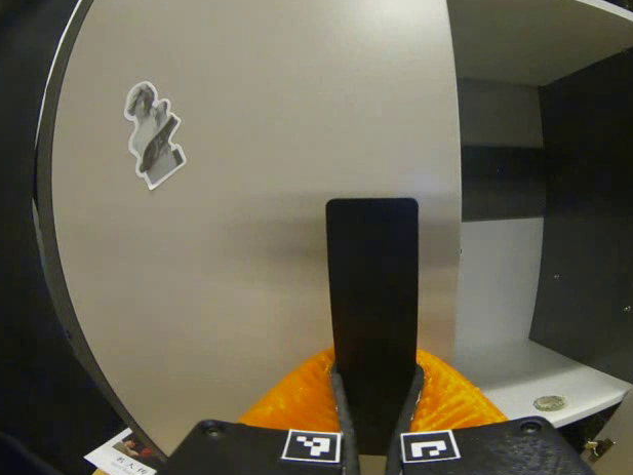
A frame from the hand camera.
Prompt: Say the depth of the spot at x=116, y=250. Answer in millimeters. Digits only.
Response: 175

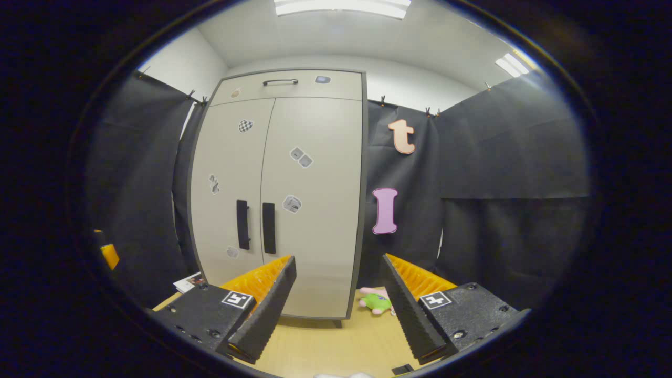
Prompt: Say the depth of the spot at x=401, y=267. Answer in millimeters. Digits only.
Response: 117

